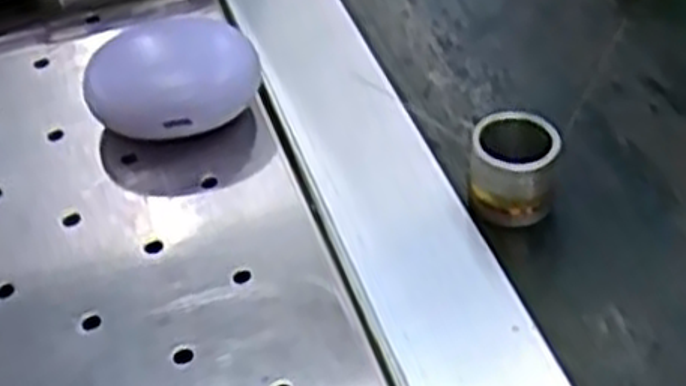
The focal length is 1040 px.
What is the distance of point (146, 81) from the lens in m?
0.32

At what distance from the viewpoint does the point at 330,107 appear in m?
0.33

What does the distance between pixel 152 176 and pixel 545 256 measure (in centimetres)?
12.0

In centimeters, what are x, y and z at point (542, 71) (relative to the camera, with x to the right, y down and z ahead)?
(6.7, -4.1, 34.2)

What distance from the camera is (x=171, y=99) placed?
12.30 inches

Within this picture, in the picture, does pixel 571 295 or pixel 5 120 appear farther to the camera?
pixel 5 120

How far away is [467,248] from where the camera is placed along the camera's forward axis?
28.2 cm

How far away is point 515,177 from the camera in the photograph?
0.28 meters

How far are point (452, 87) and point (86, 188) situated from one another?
0.12 m

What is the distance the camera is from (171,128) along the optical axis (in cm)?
31.4

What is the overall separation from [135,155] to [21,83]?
59mm

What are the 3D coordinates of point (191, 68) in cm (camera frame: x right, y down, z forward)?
(-4.6, -3.8, 31.9)

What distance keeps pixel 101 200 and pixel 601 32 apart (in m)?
0.18

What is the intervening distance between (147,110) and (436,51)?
10.1cm

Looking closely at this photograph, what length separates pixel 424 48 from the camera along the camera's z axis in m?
0.35

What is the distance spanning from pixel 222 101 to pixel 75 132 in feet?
0.16

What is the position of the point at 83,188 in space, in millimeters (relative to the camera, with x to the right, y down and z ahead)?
(-77, -1, 316)

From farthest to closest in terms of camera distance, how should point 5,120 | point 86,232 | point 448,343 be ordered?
point 5,120 > point 86,232 > point 448,343

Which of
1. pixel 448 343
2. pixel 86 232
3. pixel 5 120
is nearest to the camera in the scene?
pixel 448 343

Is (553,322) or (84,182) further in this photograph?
(84,182)

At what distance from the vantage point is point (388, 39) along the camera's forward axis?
0.36m

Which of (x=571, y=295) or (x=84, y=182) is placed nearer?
(x=571, y=295)

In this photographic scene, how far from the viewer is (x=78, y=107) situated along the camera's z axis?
335 millimetres
